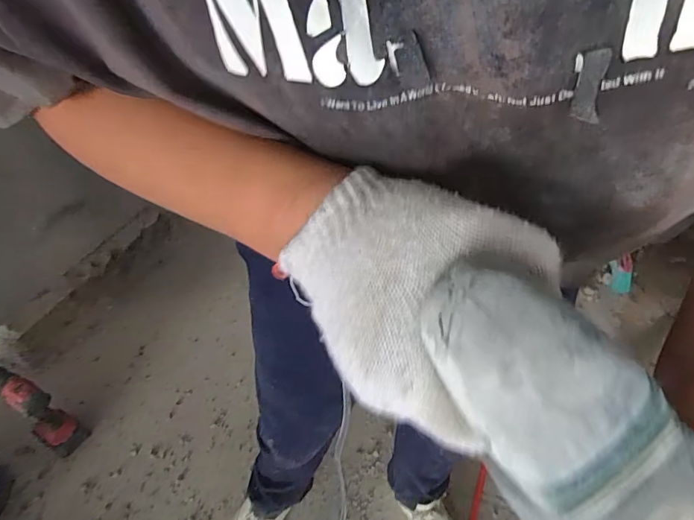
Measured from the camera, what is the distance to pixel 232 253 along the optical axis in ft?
5.294

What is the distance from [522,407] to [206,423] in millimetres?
1196

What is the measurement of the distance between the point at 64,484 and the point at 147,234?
791 mm

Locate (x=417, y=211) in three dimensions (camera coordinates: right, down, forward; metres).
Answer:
(0.026, -0.018, 0.159)

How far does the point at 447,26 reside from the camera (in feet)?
0.494

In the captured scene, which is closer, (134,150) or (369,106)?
(369,106)

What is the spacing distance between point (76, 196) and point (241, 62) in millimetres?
1377

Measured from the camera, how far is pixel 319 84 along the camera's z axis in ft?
0.531

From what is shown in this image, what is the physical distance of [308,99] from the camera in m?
0.170

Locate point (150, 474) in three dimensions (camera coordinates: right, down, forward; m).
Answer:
(-0.479, 0.528, 1.074)

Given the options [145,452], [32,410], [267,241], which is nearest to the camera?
[267,241]

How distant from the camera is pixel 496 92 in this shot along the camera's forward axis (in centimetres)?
15.8

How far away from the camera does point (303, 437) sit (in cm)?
62.1

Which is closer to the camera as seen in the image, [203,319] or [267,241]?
[267,241]

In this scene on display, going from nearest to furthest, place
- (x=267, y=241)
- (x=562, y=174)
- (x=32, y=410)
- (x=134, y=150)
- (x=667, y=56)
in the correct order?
(x=667, y=56), (x=562, y=174), (x=267, y=241), (x=134, y=150), (x=32, y=410)

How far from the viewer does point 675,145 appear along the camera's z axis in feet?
0.527

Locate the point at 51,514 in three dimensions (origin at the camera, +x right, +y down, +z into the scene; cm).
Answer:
(-67.6, 58.4, 101.3)

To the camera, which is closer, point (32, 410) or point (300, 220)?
point (300, 220)

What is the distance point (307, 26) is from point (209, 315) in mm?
1395

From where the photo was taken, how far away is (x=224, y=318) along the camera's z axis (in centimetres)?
144.5

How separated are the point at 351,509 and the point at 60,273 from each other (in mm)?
1011

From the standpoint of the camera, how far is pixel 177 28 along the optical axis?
0.557 ft

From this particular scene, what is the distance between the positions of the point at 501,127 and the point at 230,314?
1.383m
